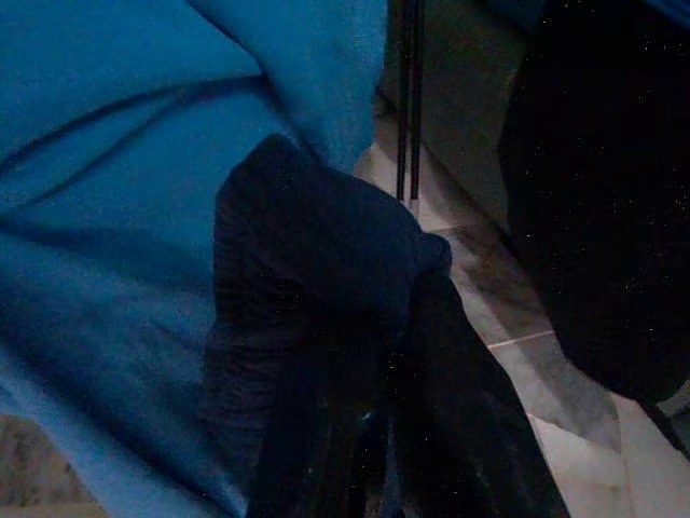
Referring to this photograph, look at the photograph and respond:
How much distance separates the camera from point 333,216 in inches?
2.94

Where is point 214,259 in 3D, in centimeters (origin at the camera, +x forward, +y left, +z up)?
(9.8, 3.0, 0.0)

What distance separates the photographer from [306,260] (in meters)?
0.07

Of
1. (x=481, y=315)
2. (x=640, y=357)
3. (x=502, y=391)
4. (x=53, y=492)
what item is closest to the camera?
(x=502, y=391)

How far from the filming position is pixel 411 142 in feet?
2.80

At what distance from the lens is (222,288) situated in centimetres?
9.7

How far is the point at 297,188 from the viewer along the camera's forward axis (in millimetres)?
80

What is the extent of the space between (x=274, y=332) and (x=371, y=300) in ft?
0.09

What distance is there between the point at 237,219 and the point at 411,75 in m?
0.75

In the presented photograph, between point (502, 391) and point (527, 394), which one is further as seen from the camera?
point (527, 394)

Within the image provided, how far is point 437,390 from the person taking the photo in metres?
0.06

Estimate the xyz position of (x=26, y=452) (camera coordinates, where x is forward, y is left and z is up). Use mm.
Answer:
(617, 457, -275)

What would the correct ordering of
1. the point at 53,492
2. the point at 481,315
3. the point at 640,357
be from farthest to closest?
the point at 481,315 > the point at 53,492 > the point at 640,357

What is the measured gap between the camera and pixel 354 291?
7.0cm

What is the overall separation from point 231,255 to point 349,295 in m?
0.03

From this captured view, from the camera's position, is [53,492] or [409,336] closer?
[409,336]

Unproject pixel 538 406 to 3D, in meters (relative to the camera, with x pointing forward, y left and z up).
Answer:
(0.770, -0.337, -0.261)

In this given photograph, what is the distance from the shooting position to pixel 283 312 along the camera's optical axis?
0.280 feet

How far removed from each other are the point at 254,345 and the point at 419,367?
4.1 cm

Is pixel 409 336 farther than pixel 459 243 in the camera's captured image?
No

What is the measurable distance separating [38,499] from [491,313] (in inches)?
30.80

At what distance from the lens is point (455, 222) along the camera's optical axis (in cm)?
97.1
